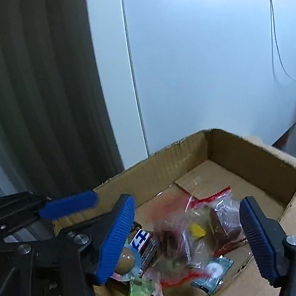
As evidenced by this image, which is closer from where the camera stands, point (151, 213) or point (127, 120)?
point (127, 120)

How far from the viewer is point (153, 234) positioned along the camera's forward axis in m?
0.219

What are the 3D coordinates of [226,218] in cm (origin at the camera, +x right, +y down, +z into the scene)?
(8.1, 7.5, 19.8)

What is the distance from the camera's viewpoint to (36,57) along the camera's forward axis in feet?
0.849

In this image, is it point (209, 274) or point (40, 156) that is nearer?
point (209, 274)

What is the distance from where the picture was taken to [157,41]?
213 mm

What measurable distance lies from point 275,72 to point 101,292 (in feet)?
1.732

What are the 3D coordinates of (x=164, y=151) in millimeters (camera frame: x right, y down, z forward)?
(22, 4, 277)

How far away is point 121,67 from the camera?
0.199 meters

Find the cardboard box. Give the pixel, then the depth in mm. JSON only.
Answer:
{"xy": [255, 149], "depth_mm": 249}

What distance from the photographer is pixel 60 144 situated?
34.2 centimetres

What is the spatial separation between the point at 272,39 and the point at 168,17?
280 mm

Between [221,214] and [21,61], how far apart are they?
0.341 meters

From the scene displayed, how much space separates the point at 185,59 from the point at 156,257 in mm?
240

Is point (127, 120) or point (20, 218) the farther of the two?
point (127, 120)

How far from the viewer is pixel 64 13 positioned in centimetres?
23.0

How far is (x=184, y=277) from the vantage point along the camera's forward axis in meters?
0.183

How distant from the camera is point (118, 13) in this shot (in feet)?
0.558
